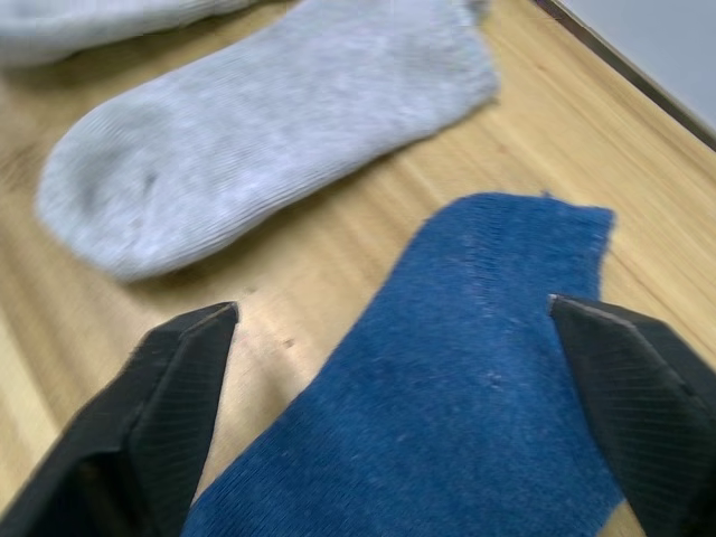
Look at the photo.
If you stretched a string from the spot at pixel x=215, y=192 straight to the spot at pixel x=226, y=242, how long would it be (millimeters)?
18 mm
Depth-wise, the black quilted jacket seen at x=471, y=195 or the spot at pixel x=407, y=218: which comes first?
This photo doesn't show any black quilted jacket.
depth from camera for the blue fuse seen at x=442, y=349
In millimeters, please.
I can't see the blue fuse here.
Could you check if the blue sock seen at x=470, y=382 is closer to the camera than 90 mm? Answer yes or no.
no
What's the z-distance of the spot at pixel x=388, y=501 from the camera (millimeters)?
114 mm
